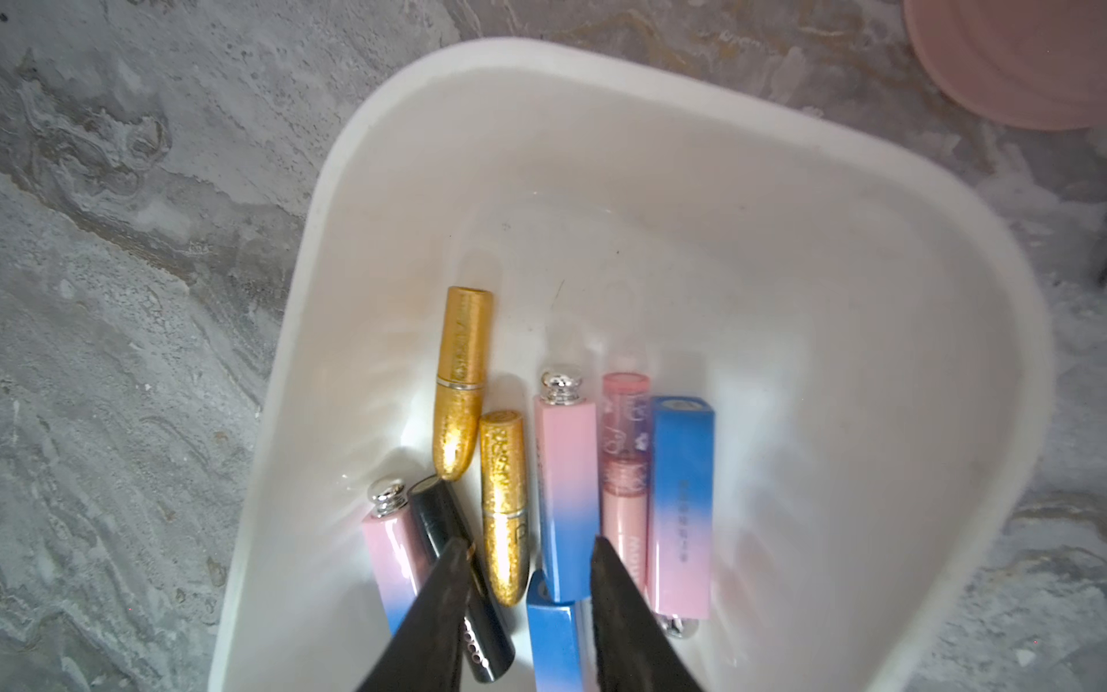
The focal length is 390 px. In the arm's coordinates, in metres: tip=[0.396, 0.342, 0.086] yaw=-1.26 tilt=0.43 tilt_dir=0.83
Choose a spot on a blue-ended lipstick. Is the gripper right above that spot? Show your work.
Blue-ended lipstick: at (554, 635)
Where the gripper would land: (561, 482)
Gap right in the image ≈ -0.002 m
Gap up in the image ≈ -0.057 m
Image right, in the arm's axes = (cos(yaw), sin(yaw)) = (cos(-1.26), sin(-1.26)) = (0.306, -0.952)
Image up, in the arm's axes = (-sin(yaw), cos(yaw)) = (0.952, 0.306)
Move = gap right × image right + gap up × image up = -0.002 × (0.306, -0.952) + (-0.057) × (0.952, 0.306) = (-0.055, -0.016) m
New position = tip + move = (0.396, 0.342) + (-0.055, -0.016) = (0.341, 0.326) m
Distance to move = √((-0.055)² + (-0.016)²) = 0.057 m
Lined up (within 0.02 m)? 0.057 ≥ 0.02, so no
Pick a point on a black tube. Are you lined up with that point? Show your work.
Black tube: at (486, 628)
Where the gripper would land: (561, 482)
Gap right in the image ≈ -0.028 m
Gap up in the image ≈ -0.056 m
Image right, in the arm's axes = (cos(yaw), sin(yaw)) = (cos(-1.26), sin(-1.26)) = (0.306, -0.952)
Image up, in the arm's axes = (-sin(yaw), cos(yaw)) = (0.952, 0.306)
Move = gap right × image right + gap up × image up = -0.028 × (0.306, -0.952) + (-0.056) × (0.952, 0.306) = (-0.062, 0.010) m
New position = tip + move = (0.396, 0.342) + (-0.062, 0.010) = (0.334, 0.352) m
Distance to move = √((-0.062)² + 0.010²) = 0.063 m
Lined up (within 0.02 m)? 0.063 ≥ 0.02, so no
